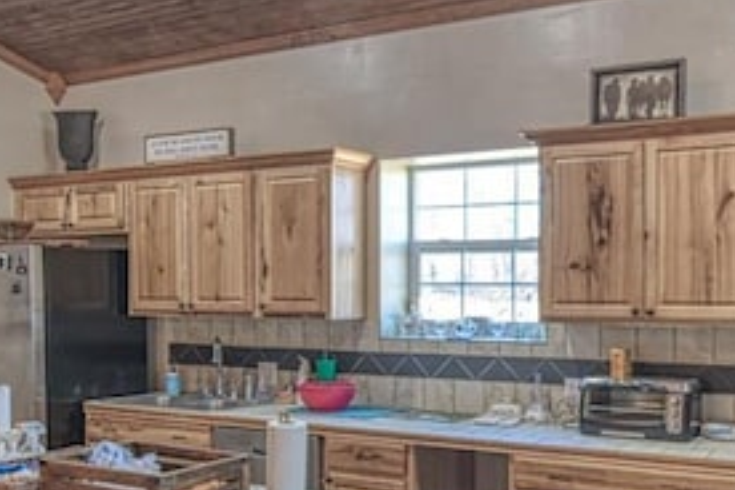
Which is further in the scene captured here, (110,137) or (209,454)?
(110,137)

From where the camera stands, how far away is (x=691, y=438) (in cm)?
356

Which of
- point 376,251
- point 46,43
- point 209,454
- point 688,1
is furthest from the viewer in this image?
point 46,43

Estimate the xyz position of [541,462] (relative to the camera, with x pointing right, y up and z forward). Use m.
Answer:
(0.66, -0.83, 3.56)

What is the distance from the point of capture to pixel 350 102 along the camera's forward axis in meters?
4.87

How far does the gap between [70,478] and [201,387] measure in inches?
122

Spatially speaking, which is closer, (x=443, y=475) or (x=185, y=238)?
(x=443, y=475)

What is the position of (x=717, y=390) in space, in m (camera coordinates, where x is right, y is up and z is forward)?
(1.44, -0.59, 3.81)

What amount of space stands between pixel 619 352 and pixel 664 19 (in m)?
1.41

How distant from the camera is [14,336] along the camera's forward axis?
4924 millimetres

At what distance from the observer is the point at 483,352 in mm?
4436

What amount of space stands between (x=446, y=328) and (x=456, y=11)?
1513mm

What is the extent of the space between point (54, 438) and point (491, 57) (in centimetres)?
289

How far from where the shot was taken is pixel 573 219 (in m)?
3.87

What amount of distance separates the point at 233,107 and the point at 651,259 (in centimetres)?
259

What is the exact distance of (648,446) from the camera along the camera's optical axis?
3.46 m

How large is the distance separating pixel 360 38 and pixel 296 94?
486 millimetres

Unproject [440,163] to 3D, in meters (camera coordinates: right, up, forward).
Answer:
(0.37, 0.40, 4.74)

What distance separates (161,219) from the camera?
517 cm

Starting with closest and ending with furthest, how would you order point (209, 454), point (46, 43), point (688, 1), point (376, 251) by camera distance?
point (209, 454) → point (688, 1) → point (376, 251) → point (46, 43)

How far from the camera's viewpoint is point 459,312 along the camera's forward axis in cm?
472

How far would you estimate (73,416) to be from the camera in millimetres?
5004

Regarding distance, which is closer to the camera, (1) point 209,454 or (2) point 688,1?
(1) point 209,454
